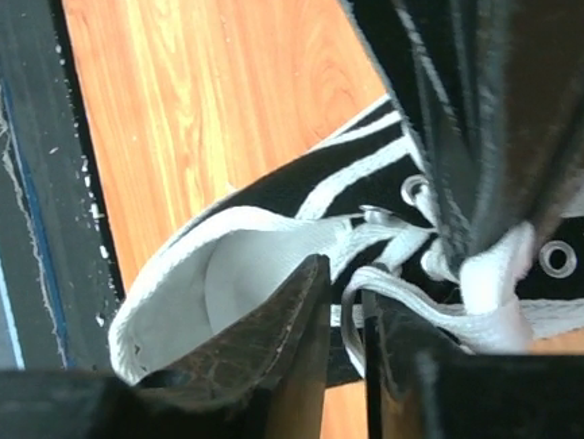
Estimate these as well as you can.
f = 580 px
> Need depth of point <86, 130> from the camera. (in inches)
Depth: 13.7 inches.
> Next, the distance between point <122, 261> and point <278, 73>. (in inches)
roughly 6.0 inches
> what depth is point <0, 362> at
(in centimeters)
Point <0, 362> sits about 44.8 centimeters away.
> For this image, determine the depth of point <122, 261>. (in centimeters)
About 33.8 centimeters.
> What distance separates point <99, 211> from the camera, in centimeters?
The depth is 34.8 centimeters.
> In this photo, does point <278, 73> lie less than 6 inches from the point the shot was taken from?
No.
